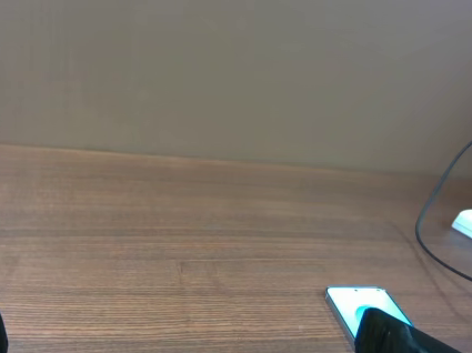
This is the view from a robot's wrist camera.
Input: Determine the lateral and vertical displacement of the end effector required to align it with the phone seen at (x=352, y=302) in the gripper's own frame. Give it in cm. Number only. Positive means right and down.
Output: [16.9, 17.7]
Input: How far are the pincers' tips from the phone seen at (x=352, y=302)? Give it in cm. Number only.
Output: 32.1
